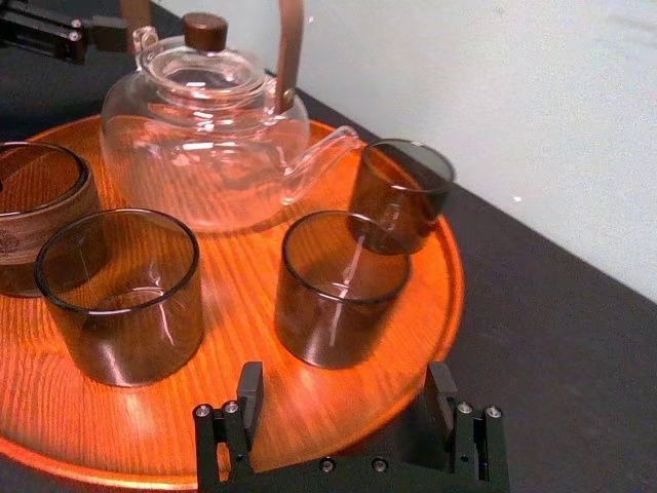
**Question:** Tell me the distance from the viewpoint to pixel (191, 402).
A: 7.7 in
B: 16.1 in
**Answer:** A

**Question:** Tell me the distance from the viewpoint to pixel (588, 158).
A: 26.9 in
B: 12.5 in
**Answer:** B

**Question:** Tell me the distance from the viewpoint to pixel (398, 66).
A: 10.0 in
B: 15.9 in
**Answer:** B

**Question:** Tell me the distance from the viewpoint to pixel (116, 165).
A: 2.8 in
B: 5.3 in
C: 10.0 in
**Answer:** C

**Question:** Tell me the distance from the viewpoint to pixel (91, 34).
A: 9.3 in
B: 5.3 in
**Answer:** A

**Question:** Tell me the distance from the viewpoint to pixel (107, 423).
A: 7.1 in
B: 11.6 in
**Answer:** A

**Question:** How far does pixel (187, 218) lie from the point of view of this shot?
A: 19.4 in
B: 2.8 in
C: 10.2 in
D: 5.4 in
**Answer:** C

